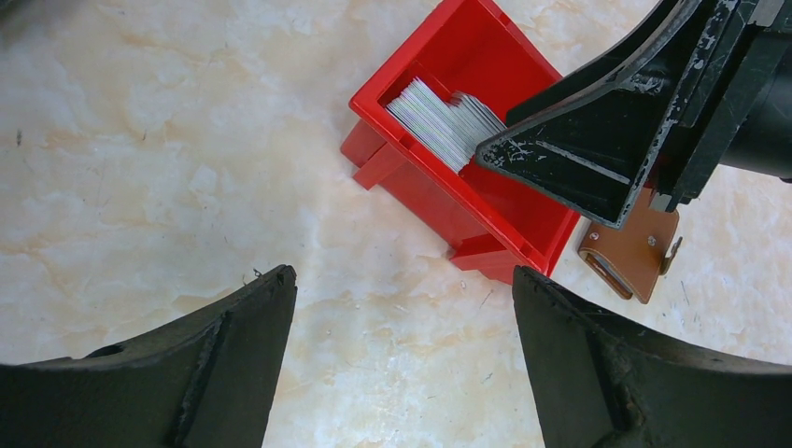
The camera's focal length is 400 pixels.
Prompt: Is the brown card holder at <622, 252> inside 600 mm of the manipulator's finger tips? Write 1 for yes and 0 for no.
Response: 1

